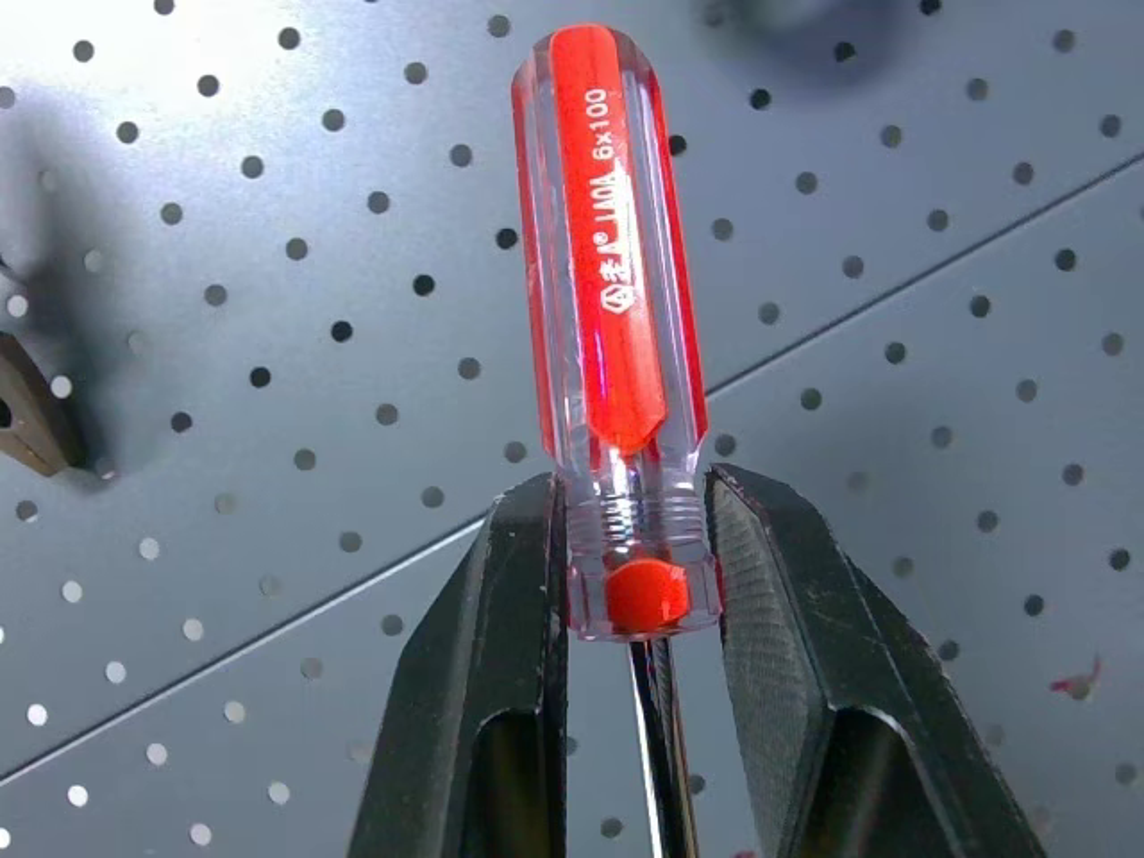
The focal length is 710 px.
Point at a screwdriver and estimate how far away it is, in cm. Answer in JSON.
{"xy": [610, 269], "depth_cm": 10.3}
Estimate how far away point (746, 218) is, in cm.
21.2
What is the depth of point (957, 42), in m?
0.210
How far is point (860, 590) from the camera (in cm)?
7.0
